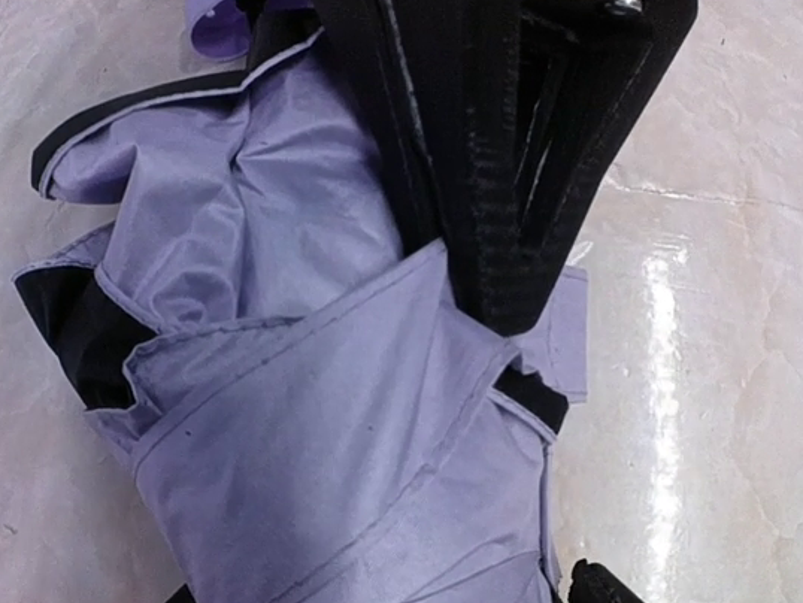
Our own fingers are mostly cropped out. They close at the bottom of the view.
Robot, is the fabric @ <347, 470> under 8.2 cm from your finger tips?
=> yep
